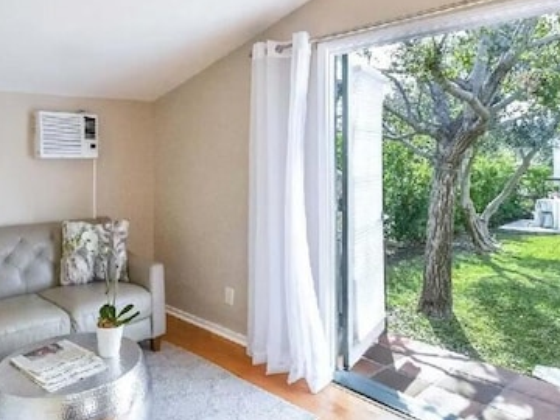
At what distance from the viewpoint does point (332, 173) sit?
9.15 feet

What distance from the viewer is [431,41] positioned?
2781 mm

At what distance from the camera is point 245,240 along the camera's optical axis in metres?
3.24

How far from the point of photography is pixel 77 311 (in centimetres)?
257

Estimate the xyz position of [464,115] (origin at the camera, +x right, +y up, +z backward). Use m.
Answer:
(0.98, 0.50, -2.75)

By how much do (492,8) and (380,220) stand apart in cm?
130

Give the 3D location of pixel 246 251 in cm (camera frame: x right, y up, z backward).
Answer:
(-23, -28, -323)

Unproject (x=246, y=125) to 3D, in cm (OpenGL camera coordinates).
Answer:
(-23, 56, -320)

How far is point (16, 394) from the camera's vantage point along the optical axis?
163cm

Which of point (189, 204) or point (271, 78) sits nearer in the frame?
point (271, 78)

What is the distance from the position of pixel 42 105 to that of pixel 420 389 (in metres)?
3.02

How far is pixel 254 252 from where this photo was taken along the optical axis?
296 cm

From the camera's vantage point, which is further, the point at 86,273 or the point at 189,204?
the point at 189,204

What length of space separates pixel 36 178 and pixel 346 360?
241 cm

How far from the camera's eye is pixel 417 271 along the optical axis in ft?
9.84

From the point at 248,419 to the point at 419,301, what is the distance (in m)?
1.33

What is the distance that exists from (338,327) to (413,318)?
0.50 meters

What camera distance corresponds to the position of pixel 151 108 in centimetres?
390

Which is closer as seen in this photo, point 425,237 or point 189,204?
point 425,237

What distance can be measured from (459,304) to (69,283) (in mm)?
2414

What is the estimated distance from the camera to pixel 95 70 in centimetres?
310
